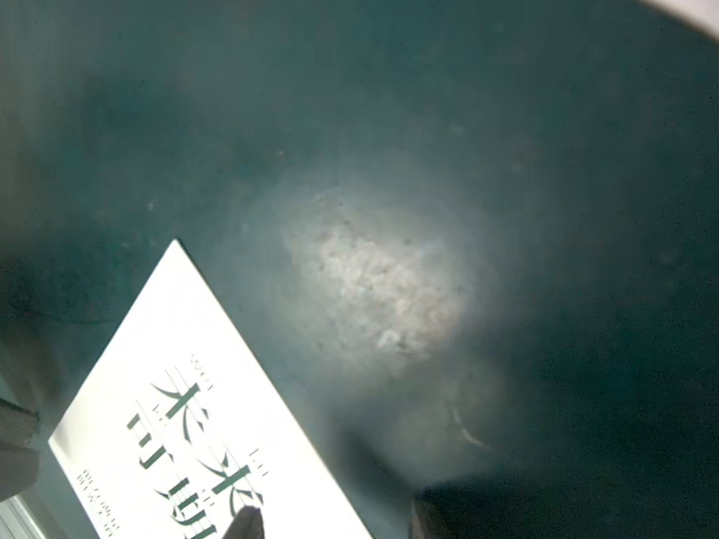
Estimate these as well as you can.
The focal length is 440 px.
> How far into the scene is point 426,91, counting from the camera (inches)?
3.1 inches
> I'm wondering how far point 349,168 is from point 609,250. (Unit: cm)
4.7 centimetres
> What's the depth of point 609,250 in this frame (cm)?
7.3 centimetres
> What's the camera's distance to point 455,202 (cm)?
8.2 centimetres
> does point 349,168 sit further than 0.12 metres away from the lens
no
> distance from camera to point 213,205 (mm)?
108 millimetres
